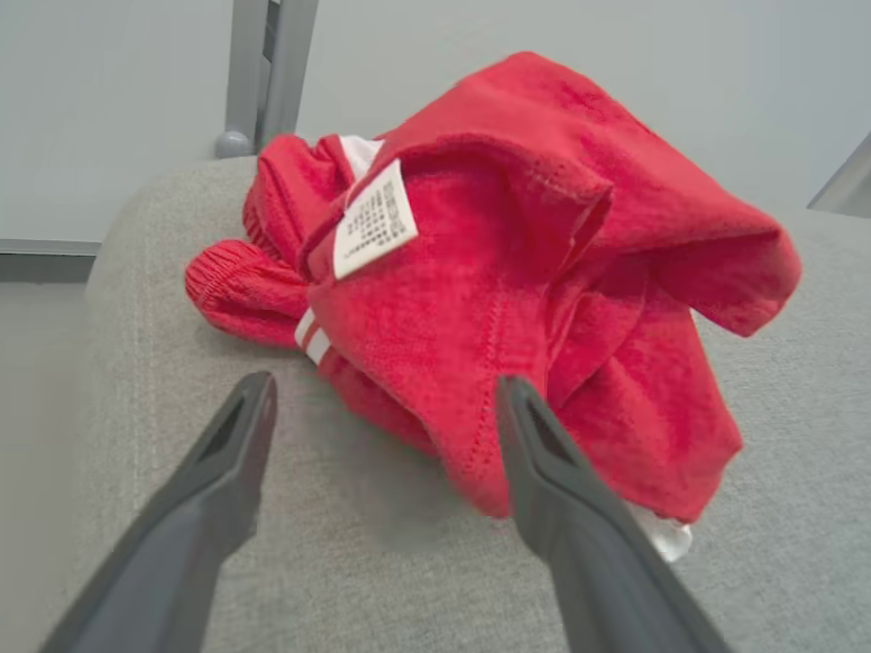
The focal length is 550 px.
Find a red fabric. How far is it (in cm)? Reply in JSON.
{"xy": [586, 237], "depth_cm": 14.4}
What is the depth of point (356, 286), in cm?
15.2
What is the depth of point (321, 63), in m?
0.589
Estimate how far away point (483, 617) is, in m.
0.173
